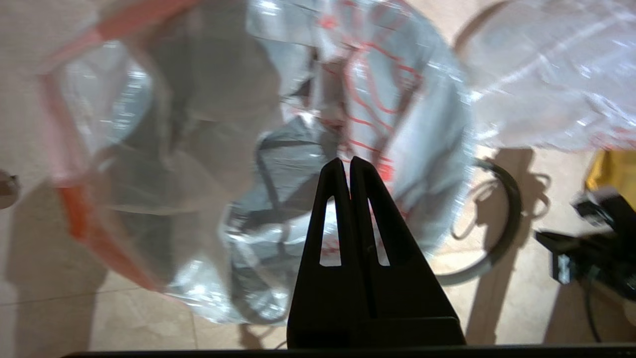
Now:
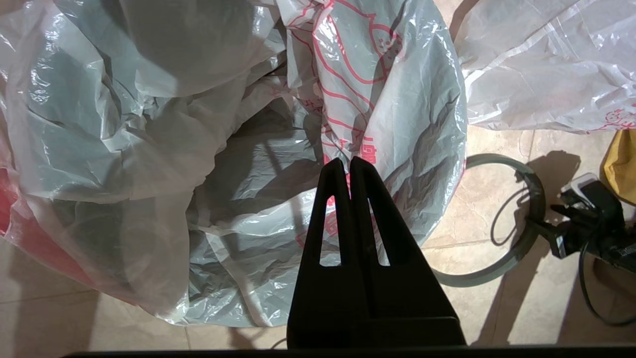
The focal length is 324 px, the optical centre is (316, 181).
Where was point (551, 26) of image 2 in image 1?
[544, 58]
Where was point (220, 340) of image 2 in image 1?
[227, 340]
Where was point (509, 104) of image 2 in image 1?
[504, 125]
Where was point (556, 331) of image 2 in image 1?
[542, 334]
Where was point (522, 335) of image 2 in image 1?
[511, 338]
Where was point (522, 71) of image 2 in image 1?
[517, 95]
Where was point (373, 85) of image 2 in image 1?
[394, 115]
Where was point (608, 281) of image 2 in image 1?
[589, 287]
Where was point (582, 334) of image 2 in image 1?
[565, 337]
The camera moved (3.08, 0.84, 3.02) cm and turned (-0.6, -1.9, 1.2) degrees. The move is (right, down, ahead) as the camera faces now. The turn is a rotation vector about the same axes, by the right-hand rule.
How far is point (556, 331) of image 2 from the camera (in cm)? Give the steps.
In image 1: (542, 334)
Lens distortion: small
With the camera's turn undone = (542, 334) rotated by (0.6, 1.9, -1.2) degrees = (560, 329)
Shift in x = 560 − 556 = 4 px, too small to triangulate
Depth by eye ≈ 72.5 cm
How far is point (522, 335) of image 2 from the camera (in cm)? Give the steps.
In image 1: (511, 338)
Lens distortion: small
With the camera's turn undone = (511, 338) rotated by (0.6, 1.9, -1.2) degrees = (528, 333)
Shift in x = 528 − 522 = 6 px, too small to triangulate
Depth by eye ≈ 69.8 cm
